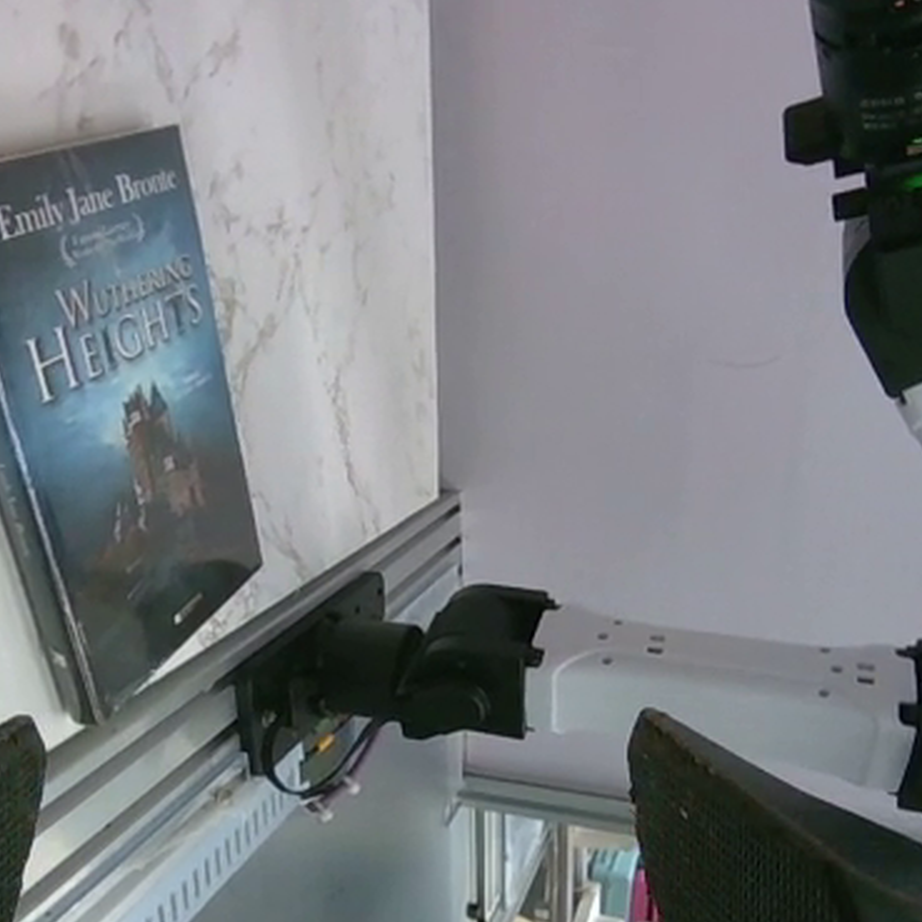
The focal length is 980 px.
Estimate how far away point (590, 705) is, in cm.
53.2
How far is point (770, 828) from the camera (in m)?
0.095
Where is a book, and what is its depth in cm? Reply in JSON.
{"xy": [61, 256], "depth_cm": 36.0}
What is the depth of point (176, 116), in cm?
45.5
